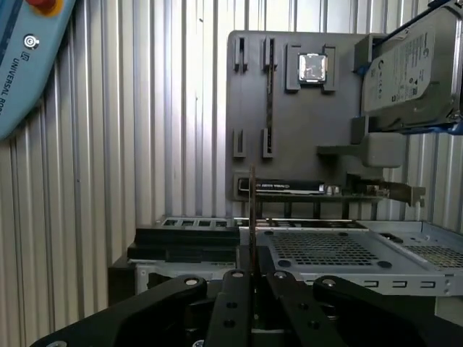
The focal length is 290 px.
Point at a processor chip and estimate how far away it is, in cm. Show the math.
Pixel: (312, 69)
Edges: (312, 53), (312, 83)
Apparent size = 83 - 53 = 30 px
True size ≈ 3.6 cm
Depth = focal length × true size / apparent size = 290 × 3.6 / 30 = 34.8 cm
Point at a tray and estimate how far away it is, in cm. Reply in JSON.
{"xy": [304, 123], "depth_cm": 36.2}
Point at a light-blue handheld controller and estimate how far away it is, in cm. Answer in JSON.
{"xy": [29, 65], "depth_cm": 32.2}
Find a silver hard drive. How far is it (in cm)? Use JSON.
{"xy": [409, 69], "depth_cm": 26.9}
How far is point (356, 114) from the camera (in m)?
0.36
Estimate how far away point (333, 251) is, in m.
0.26
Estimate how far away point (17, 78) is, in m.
0.32
